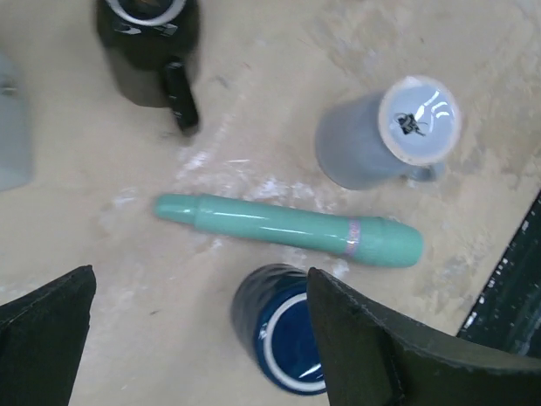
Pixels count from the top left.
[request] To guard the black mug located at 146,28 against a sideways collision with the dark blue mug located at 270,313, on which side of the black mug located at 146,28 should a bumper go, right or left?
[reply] right
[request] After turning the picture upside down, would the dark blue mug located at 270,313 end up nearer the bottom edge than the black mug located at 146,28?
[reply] no
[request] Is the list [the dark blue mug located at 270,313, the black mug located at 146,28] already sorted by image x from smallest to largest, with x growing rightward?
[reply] no
